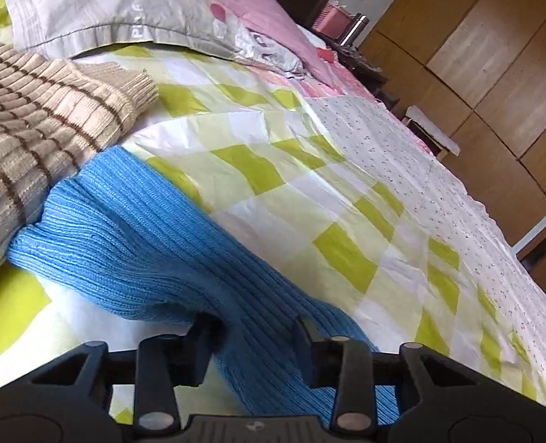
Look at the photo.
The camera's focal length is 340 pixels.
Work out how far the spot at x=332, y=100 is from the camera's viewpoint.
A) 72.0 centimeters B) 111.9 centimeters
A
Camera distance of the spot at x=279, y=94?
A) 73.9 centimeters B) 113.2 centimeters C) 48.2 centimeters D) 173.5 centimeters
C
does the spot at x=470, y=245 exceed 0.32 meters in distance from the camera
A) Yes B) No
A
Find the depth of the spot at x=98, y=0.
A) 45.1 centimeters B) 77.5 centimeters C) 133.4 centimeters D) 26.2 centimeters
D
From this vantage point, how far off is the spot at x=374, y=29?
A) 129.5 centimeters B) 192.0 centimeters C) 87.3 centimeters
B
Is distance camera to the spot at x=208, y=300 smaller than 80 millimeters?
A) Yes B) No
B
